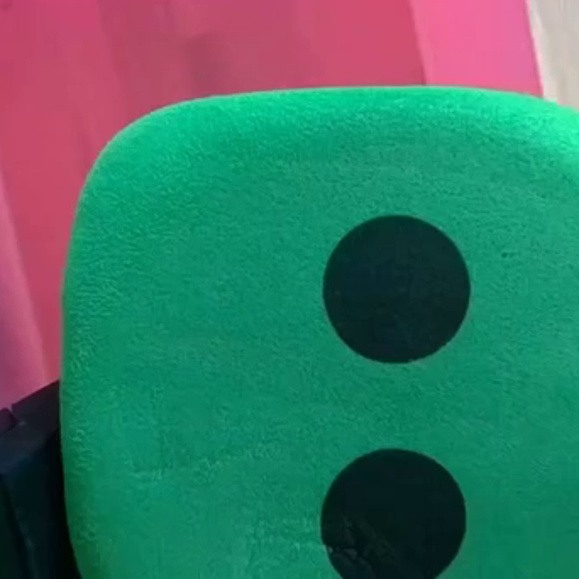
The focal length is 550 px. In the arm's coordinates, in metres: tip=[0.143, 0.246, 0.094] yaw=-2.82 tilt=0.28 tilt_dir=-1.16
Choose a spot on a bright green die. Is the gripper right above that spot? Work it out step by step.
Bright green die: at (374, 342)
Where the gripper would land: (363, 365)
Error right in the image: about -0.002 m
Error up in the image: about 0.014 m
Image right, in the arm's axes = (cos(yaw), sin(yaw)) = (cos(-2.82), sin(-2.82)) = (-0.949, -0.316)
Image up, in the arm's axes = (-sin(yaw), cos(yaw)) = (0.316, -0.949)
Move = error right * image right + error up * image up = -0.002 * (-0.949, -0.316) + 0.014 * (0.316, -0.949) = (0.006, -0.013) m
Target = tip + move = (0.143, 0.246) + (0.006, -0.013) = (0.149, 0.233) m
Distance to move = sqrt(0.006^2 + (-0.013)^2) = 0.014 m
Lined up (within 0.02 m)? 0.014 < 0.02, so yes
